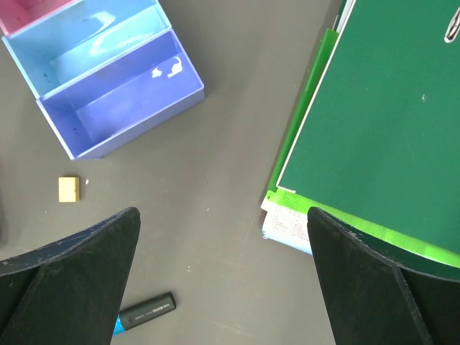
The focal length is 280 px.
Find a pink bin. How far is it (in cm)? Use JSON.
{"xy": [18, 14], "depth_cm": 32.9}
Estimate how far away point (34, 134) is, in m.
0.377
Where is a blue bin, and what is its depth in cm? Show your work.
Location: (152, 83)
Opposite edges: (57, 135), (188, 59)
Size in pixels = √((188 − 57)² + (135 − 59)²) = 151 px
Real size ≈ 18.8 cm
Distance = focal length × real size ÷ size in pixels = 280 × 18.8 ÷ 151 = 34.9 cm
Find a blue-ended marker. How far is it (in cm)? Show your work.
Location: (139, 314)
Opposite edges: (138, 305), (146, 322)
Size in pixels = √((146 − 138)² + (322 − 305)²) = 19 px
Real size ≈ 2.5 cm
Distance = focal length × real size ÷ size in pixels = 280 × 2.5 ÷ 19 = 36.8 cm
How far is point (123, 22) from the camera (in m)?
0.372
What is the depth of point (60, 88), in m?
0.316
